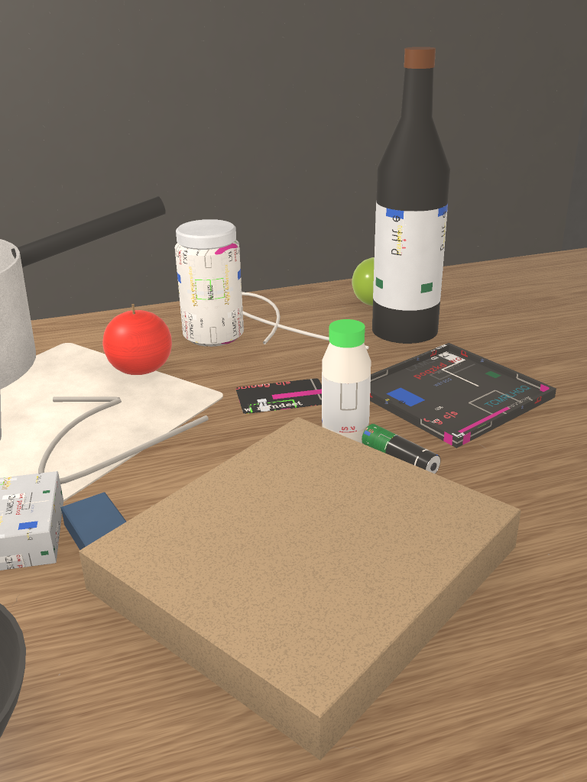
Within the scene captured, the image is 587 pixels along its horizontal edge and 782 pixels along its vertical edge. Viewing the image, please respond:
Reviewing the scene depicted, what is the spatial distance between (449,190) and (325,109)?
0.910 ft

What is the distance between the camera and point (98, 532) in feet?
1.841

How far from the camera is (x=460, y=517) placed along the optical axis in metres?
0.543

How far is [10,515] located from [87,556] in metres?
0.085

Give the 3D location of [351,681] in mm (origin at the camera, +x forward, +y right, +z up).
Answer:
(421, 31, -156)

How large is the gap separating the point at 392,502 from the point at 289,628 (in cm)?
14.0

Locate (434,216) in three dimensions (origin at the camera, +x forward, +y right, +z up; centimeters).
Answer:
(81.2, 14.6, 18.1)

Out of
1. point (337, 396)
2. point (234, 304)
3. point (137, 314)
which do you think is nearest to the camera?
point (337, 396)

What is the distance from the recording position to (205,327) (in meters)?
0.861

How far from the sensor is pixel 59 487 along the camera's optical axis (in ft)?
1.996

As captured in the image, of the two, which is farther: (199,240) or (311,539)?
(199,240)

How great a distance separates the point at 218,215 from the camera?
1270 mm

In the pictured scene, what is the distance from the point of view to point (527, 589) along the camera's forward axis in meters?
0.529

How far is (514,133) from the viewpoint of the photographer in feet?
4.477

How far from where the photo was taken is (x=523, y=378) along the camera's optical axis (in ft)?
2.559

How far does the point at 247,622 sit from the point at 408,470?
0.193 m

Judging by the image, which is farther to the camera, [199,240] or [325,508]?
[199,240]
